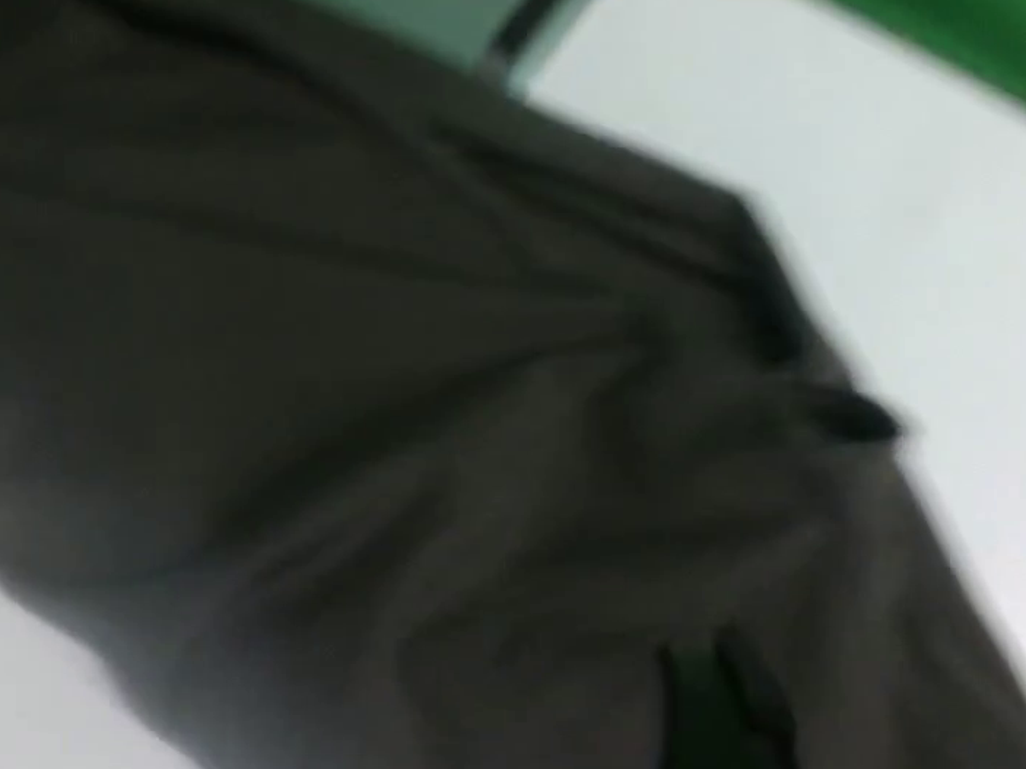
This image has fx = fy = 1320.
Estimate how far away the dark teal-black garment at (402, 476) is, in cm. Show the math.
True size ≈ 25.5 cm
Edge pixels: (137, 711), (724, 191)
Size in pixels = √((724 − 137)² + (711 − 191)²) = 784 px
Depth = focal length × true size / size in pixels = 1320 × 25.5 / 784 = 42.9 cm
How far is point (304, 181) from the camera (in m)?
0.447
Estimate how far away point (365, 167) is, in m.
0.452
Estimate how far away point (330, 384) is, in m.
0.409
